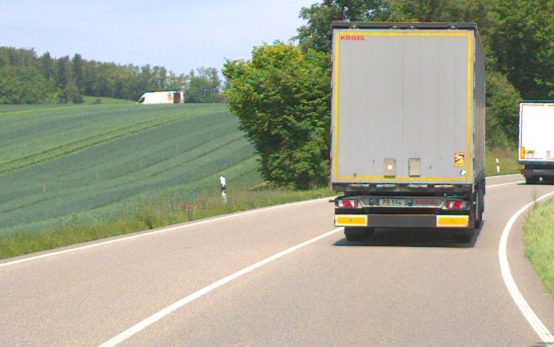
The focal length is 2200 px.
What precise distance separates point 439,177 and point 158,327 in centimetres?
1833

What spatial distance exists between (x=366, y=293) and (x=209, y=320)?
4.88 metres

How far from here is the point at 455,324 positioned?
20632 mm

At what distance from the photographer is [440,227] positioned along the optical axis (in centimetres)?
3913

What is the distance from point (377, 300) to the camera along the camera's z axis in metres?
24.2

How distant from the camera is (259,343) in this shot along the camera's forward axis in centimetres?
1846

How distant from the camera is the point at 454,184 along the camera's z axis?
37.9 metres

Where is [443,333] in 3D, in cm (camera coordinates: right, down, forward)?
(150, 143, 1977)

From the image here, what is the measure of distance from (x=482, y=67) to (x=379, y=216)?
125 inches

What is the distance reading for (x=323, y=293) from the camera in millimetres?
25459

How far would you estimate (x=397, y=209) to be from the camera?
3915 cm

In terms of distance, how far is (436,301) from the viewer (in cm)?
2414

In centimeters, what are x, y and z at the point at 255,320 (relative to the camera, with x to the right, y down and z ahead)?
(-21, 140, 2107)

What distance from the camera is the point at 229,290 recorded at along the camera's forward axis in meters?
25.8

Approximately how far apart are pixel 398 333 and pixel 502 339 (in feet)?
3.66

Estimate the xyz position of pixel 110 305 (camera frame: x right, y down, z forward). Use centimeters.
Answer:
(-173, 137, 2308)
